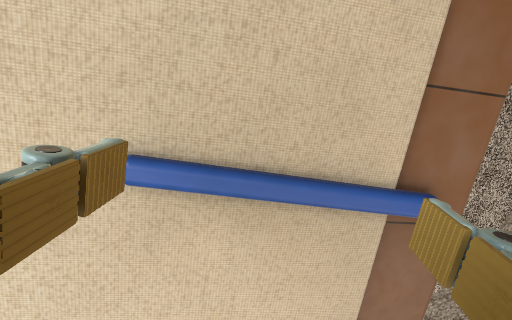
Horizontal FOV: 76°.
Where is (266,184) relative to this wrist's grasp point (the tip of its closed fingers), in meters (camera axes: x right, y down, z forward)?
(0.000, 0.001, 0.082)

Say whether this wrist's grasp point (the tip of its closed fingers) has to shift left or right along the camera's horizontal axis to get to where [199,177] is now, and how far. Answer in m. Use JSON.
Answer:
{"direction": "left", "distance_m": 0.054}

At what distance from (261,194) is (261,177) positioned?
1.5 cm

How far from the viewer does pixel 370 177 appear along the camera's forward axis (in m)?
0.311

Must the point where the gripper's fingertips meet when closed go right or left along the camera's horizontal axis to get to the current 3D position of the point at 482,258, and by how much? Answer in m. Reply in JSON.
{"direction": "right", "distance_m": 0.087}

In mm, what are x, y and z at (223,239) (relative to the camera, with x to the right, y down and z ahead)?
(-30, 74, 306)

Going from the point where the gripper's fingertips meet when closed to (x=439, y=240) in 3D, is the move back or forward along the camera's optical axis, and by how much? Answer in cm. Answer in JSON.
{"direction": "back", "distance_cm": 3.0}

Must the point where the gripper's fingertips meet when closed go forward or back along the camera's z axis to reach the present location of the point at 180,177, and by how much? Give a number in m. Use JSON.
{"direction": "forward", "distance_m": 0.066}

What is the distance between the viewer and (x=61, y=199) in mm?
140

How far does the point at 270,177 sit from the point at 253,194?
0.021m

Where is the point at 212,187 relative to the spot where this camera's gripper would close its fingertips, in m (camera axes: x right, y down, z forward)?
(-0.045, 0.002, 0.073)

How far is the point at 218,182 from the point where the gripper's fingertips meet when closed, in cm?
8.3

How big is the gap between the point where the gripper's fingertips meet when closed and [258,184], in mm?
80

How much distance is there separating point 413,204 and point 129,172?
25.8 cm

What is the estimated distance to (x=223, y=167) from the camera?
27.8 centimetres

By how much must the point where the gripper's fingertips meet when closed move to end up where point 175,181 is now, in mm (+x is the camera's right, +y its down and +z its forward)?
(-73, -3, 66)

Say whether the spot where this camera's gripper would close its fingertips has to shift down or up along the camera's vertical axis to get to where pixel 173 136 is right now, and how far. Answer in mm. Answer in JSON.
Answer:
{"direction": "up", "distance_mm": 39}

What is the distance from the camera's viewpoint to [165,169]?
0.261m

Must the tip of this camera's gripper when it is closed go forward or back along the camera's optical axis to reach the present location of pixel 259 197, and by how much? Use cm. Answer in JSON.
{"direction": "forward", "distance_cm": 8.5}

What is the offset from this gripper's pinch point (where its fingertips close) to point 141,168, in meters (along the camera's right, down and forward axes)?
(-0.098, -0.014, 0.058)
